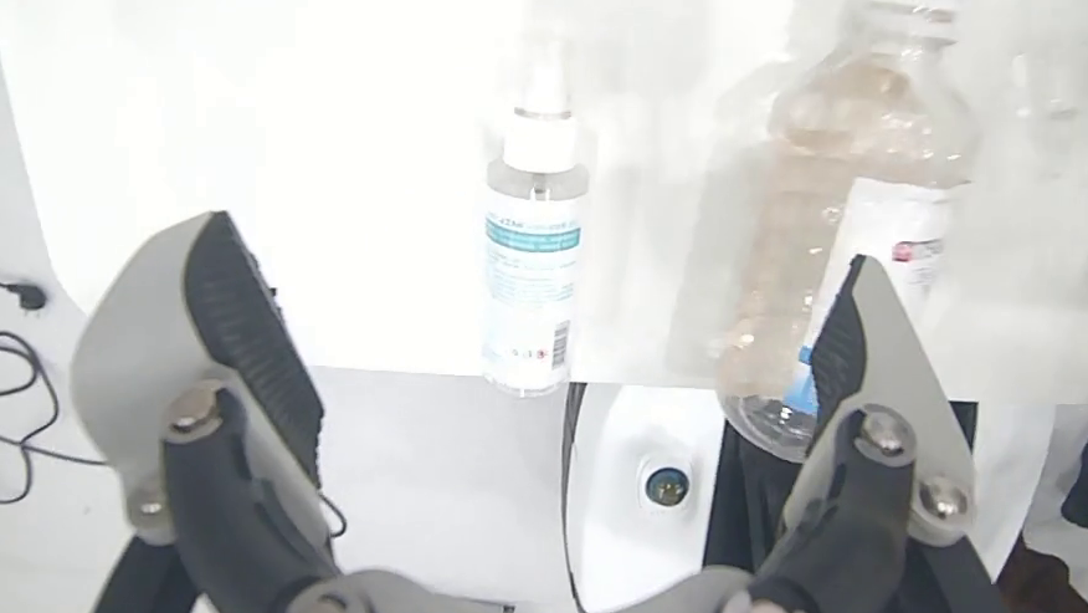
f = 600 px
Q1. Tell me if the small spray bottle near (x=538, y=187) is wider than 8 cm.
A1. No

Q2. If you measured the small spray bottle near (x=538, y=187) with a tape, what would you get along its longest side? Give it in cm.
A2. Around 14.0 cm, longest side.

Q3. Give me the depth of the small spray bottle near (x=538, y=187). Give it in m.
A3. Somewhere near 0.213 m.

